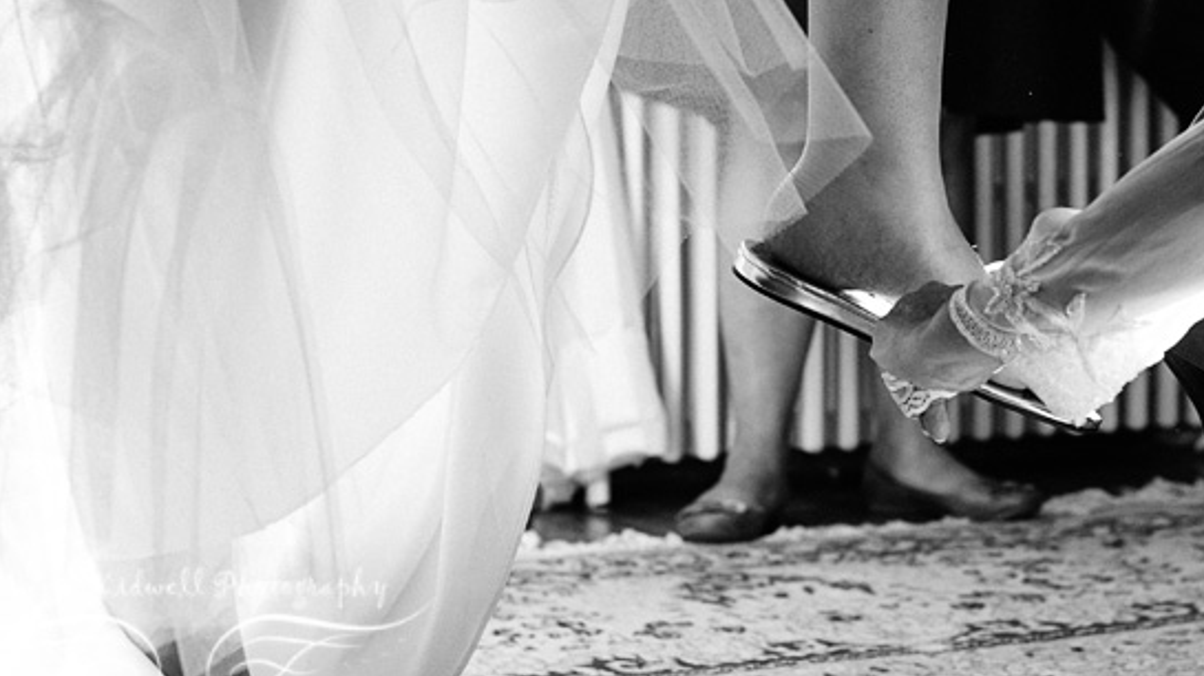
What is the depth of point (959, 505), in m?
2.303
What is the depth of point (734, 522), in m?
2.215
